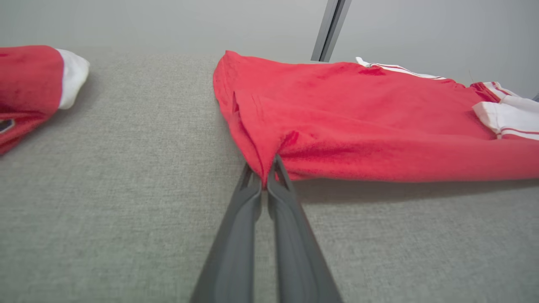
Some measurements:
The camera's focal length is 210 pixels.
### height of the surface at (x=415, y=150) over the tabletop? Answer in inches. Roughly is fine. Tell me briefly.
Measured up from the tabletop, the surface at (x=415, y=150) is at 1 in.

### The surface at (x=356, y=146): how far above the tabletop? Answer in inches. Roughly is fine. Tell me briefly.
Relative to the tabletop, the height of the surface at (x=356, y=146) is 1 in.

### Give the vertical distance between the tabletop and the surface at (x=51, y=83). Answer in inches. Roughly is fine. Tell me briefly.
Relative to the tabletop, the height of the surface at (x=51, y=83) is 1 in.

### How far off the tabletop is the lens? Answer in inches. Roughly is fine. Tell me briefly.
The lens's height over the tabletop is 5 in.

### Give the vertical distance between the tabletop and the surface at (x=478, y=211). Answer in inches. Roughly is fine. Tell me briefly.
Measured up from the tabletop, the surface at (x=478, y=211) is at 0 in.

